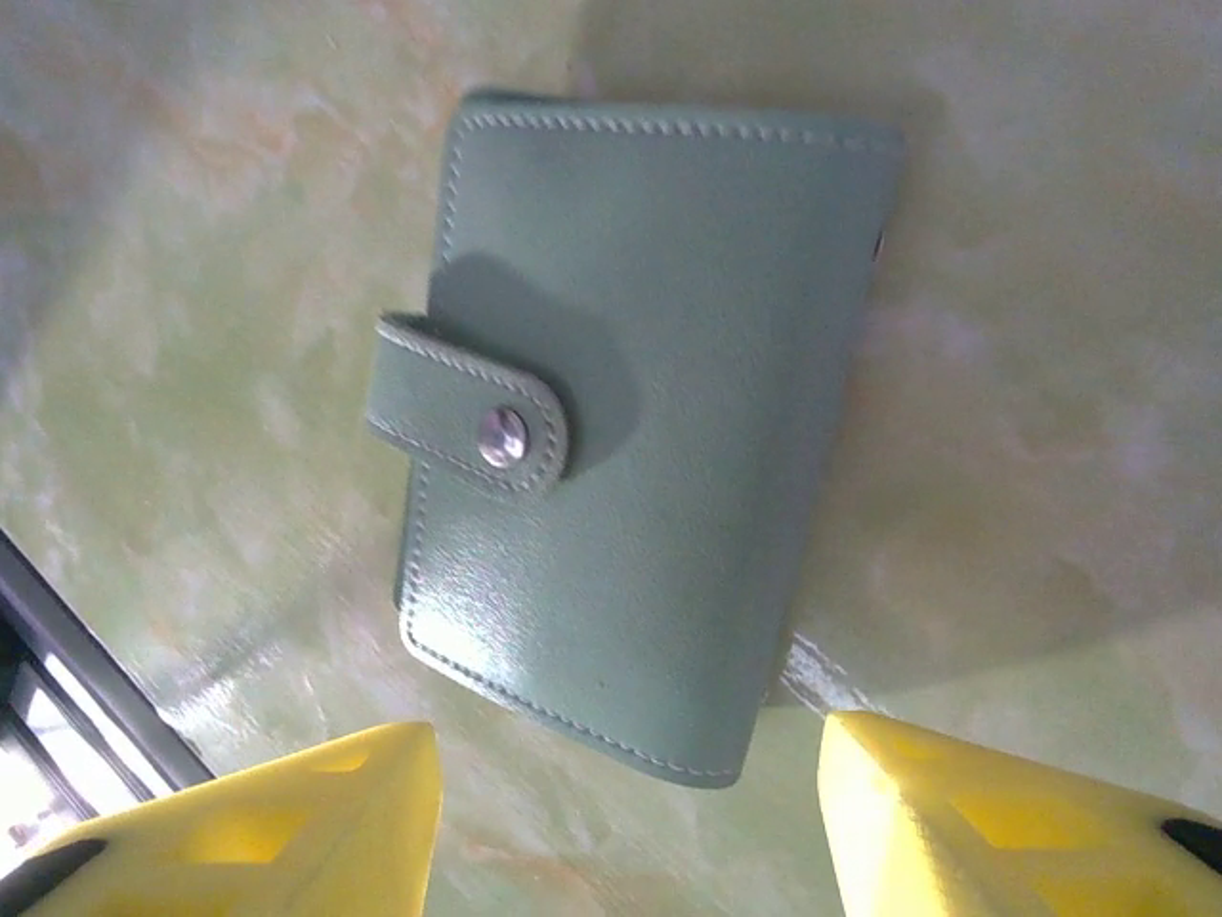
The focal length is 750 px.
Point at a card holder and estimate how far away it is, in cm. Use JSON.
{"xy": [640, 421], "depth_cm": 11.8}
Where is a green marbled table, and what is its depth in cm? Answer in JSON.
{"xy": [172, 230], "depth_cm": 17.7}
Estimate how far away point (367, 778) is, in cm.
7.4
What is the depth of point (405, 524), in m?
0.147
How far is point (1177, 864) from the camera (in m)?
0.057
